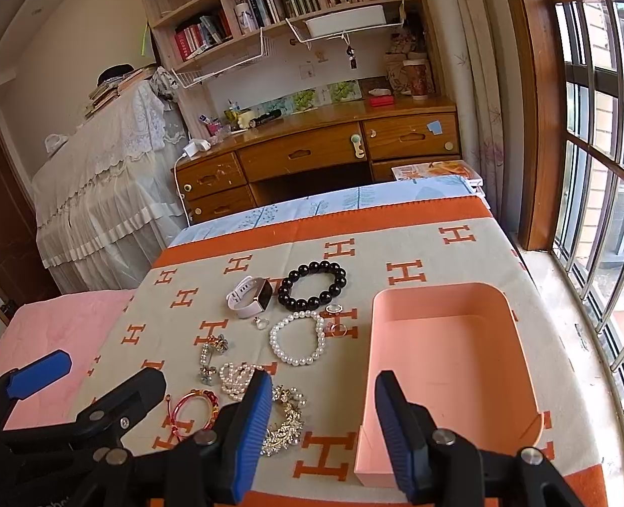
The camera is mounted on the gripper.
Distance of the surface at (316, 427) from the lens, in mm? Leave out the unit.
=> 240
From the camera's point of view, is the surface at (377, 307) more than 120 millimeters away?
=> Yep.
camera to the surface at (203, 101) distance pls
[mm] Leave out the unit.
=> 1468
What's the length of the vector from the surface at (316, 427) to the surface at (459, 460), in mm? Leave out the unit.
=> 213
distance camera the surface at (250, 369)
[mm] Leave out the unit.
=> 313
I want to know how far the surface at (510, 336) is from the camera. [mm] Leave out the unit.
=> 217
